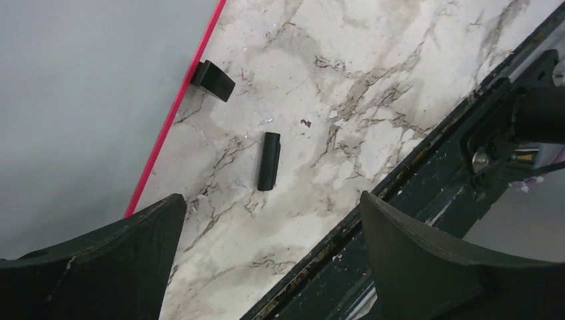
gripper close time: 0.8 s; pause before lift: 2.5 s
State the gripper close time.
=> The gripper close time is 0.8 s.
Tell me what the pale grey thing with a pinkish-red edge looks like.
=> It looks like a large, flat panel or board with a coloured border.
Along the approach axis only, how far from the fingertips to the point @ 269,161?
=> ~51 millimeters
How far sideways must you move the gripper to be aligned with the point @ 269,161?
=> left by 3 millimeters
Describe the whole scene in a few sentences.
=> A light surface with grey-brown marbling holds a small, narrow black object near the middle. A pale grey panel with a pinkish-red edge fills the upper left, with another small black piece beside that edge. Two black gripper fingers reach in from the bottom corners, and dark equipment is visible on the right.
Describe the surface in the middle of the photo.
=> It is a whitish, marble-patterned surface with grey-brown veins.
